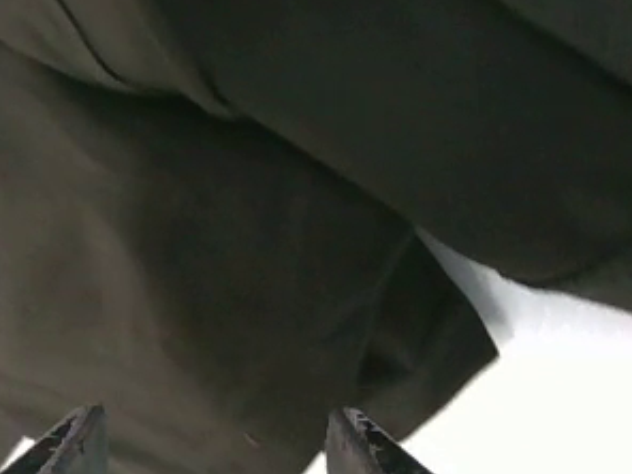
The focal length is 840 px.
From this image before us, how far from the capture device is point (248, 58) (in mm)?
150

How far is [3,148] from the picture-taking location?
165mm

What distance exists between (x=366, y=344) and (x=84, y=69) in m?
0.08

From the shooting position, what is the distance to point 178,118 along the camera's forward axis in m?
0.16

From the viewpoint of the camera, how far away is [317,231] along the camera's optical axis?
169mm

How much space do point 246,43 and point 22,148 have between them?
5.0cm

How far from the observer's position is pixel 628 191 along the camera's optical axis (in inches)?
6.62

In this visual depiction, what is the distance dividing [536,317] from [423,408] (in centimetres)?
3.3

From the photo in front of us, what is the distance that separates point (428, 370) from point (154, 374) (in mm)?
64

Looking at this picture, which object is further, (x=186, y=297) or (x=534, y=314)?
(x=534, y=314)

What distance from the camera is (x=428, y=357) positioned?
19.3 cm

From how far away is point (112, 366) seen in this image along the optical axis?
17.0 cm

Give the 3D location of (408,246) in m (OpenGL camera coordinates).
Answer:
(0.020, -0.002, -0.190)

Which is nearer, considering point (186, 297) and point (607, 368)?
point (186, 297)

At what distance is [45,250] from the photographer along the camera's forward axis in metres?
0.17

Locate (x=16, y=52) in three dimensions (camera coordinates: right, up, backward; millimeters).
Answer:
(-58, 36, -161)

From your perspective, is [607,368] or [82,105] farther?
[607,368]

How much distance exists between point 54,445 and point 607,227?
0.11 metres

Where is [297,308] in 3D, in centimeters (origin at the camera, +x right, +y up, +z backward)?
(-0.4, -1.5, -16.9)

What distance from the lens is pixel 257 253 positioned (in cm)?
16.4

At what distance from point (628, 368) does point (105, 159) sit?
0.12 metres
